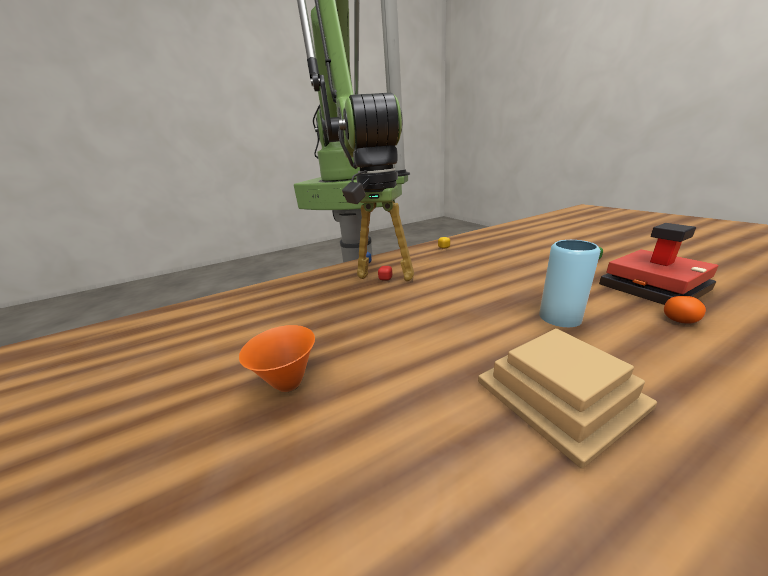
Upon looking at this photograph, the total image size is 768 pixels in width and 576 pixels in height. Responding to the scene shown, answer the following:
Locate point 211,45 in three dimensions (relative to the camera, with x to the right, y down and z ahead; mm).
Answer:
(-1556, -2188, 2586)

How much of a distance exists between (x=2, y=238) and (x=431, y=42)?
468.1 cm

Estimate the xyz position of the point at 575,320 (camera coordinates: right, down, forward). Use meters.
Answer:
(0.249, 0.042, 0.373)

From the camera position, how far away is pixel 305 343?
32.0cm

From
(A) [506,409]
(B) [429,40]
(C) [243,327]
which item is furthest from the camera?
(B) [429,40]

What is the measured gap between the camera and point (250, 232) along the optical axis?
10.739 feet

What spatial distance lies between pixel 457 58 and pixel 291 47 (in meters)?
1.936

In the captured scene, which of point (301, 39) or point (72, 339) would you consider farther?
point (301, 39)

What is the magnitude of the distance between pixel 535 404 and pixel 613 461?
62 millimetres

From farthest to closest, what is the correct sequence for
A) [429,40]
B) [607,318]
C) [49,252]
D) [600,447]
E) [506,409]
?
[429,40]
[49,252]
[607,318]
[506,409]
[600,447]

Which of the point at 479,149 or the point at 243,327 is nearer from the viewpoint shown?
the point at 243,327

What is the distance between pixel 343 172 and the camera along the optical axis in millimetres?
1056

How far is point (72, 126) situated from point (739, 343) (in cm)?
387.6

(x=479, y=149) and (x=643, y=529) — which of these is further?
(x=479, y=149)

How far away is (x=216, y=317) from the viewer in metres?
0.478

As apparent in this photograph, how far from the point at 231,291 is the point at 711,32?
3020 mm

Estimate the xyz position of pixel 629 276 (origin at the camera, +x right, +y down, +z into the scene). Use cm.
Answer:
(37.4, -1.8, 43.7)

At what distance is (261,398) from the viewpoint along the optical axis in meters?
0.307

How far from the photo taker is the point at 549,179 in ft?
9.374

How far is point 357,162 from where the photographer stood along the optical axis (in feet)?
1.495

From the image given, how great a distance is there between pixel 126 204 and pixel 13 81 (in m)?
1.008

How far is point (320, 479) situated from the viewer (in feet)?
0.739

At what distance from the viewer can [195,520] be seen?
8.12 inches
